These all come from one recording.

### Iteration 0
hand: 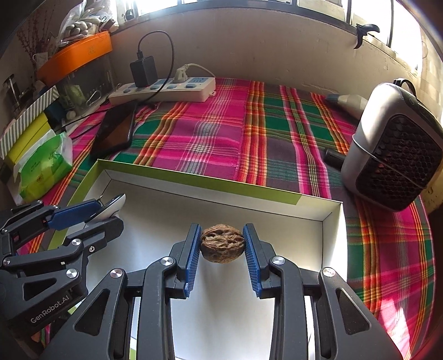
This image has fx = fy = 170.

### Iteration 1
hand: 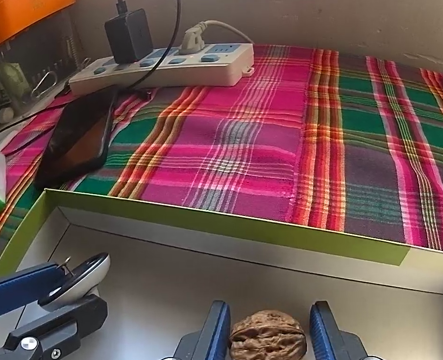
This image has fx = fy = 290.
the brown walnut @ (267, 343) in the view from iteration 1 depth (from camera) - 9 centimeters

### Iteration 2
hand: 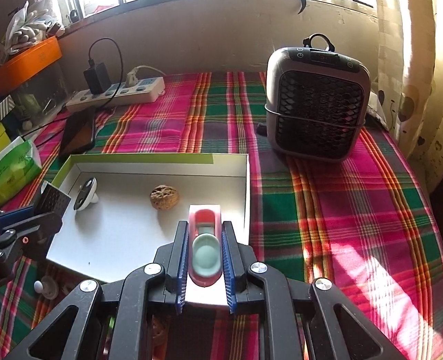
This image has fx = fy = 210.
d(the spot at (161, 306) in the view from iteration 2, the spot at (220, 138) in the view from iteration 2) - 25 centimeters

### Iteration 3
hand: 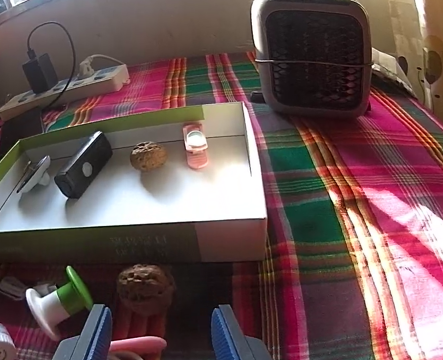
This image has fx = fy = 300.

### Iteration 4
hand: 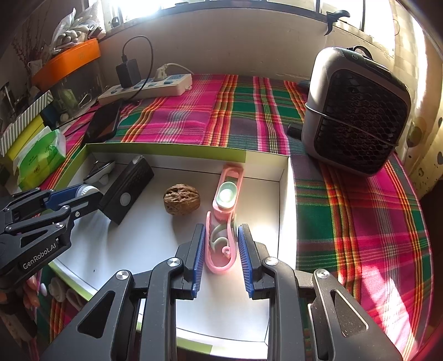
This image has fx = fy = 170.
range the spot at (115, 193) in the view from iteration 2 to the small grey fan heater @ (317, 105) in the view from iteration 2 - 25 centimeters

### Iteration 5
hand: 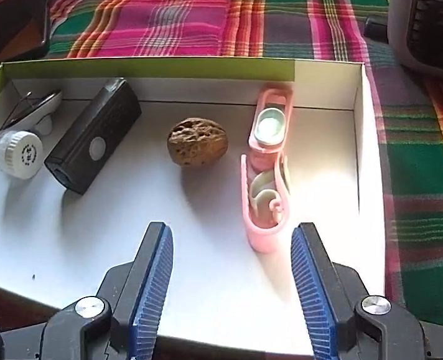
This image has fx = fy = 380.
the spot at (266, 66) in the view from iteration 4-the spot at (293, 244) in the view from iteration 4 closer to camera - the spot at (293, 244) in the view from iteration 4
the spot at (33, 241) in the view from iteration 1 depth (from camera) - 15 centimeters
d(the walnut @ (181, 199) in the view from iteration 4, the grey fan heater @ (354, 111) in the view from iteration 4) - 17 centimeters
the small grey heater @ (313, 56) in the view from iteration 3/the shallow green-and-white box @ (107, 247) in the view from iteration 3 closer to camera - the shallow green-and-white box
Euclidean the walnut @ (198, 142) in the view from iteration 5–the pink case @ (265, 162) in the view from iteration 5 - 3 centimeters
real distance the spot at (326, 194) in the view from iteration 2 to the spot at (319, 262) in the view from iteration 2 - 8 centimeters
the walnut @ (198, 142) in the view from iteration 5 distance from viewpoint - 18 centimeters
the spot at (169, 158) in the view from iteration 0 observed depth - 19 centimeters
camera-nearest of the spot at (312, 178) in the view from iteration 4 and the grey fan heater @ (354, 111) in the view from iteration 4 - the grey fan heater @ (354, 111) in the view from iteration 4
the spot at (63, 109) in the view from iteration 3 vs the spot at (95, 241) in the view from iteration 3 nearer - the spot at (95, 241) in the view from iteration 3
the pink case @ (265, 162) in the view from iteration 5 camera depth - 18 centimeters
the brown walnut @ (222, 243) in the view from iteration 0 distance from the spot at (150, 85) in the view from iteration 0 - 35 centimeters
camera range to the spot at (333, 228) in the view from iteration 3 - 19 centimeters
